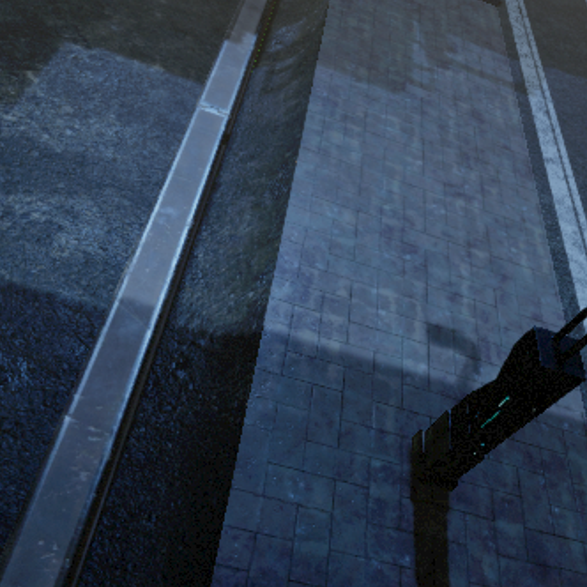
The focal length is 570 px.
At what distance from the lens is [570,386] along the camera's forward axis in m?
5.11

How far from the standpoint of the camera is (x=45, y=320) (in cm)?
794

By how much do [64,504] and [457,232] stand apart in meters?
7.79

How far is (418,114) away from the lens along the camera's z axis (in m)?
12.7

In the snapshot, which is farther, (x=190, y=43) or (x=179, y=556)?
(x=190, y=43)

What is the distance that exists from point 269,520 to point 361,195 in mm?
6169

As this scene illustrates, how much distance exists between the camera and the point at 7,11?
12.6 metres

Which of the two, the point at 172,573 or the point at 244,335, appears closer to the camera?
the point at 172,573

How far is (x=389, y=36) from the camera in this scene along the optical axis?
1480cm

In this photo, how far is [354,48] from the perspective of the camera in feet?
45.2

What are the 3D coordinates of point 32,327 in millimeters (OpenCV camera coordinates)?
(-3621, 516, 7802)

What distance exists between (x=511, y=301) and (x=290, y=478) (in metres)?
5.30

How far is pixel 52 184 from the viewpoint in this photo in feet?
31.8

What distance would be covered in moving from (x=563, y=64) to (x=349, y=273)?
12.3 meters

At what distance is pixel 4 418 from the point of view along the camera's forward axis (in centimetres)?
684

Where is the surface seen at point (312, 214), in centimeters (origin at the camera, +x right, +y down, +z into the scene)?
(29, -121, 945)

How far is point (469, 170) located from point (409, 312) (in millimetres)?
4555

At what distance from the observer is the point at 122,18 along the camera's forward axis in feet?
45.2

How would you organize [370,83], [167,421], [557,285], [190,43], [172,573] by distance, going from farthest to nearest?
1. [190,43]
2. [370,83]
3. [557,285]
4. [167,421]
5. [172,573]

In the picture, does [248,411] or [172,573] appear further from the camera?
[248,411]

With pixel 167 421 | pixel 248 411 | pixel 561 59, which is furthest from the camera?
pixel 561 59

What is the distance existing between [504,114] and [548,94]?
240 cm

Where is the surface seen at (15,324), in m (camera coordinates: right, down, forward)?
(-3.84, 0.46, 7.76)
